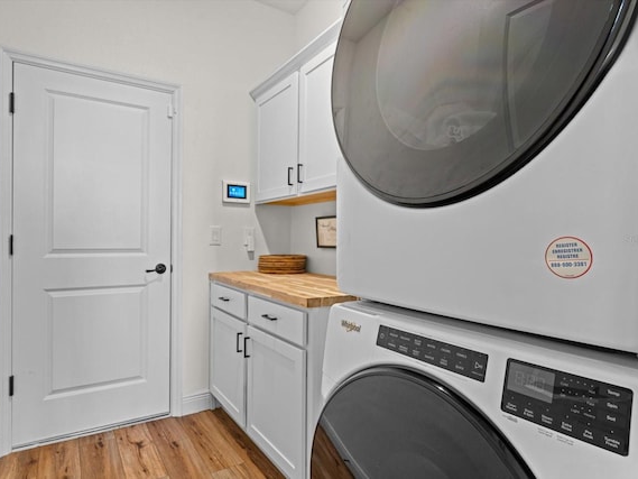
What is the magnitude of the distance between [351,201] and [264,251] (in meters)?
1.93

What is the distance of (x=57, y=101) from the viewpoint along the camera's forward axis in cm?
215

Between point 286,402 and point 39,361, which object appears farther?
point 39,361

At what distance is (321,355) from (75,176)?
67.5 inches

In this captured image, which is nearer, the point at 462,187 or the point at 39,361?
the point at 462,187

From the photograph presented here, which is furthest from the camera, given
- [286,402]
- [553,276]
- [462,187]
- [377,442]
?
[286,402]

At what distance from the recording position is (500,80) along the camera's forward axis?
60cm

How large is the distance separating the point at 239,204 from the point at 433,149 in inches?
83.1

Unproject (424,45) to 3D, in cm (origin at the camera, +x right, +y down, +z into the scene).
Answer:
(19, -35, 73)

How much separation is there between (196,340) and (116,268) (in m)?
0.67

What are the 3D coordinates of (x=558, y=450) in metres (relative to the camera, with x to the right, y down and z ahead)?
(0.30, 0.26, 0.51)

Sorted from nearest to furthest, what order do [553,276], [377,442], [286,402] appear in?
[553,276] < [377,442] < [286,402]

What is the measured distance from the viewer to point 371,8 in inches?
34.4

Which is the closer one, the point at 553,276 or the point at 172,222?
the point at 553,276

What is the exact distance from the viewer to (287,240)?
2874mm

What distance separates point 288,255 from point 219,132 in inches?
36.6

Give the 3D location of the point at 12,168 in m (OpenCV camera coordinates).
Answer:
(-1.59, -0.37, 2.03)

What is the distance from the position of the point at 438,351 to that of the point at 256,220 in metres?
2.18

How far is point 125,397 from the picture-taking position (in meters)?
2.33

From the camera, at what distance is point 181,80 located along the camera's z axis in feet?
8.20

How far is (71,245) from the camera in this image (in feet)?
7.16

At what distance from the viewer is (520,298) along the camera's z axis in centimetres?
57

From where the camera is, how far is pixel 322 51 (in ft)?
6.45
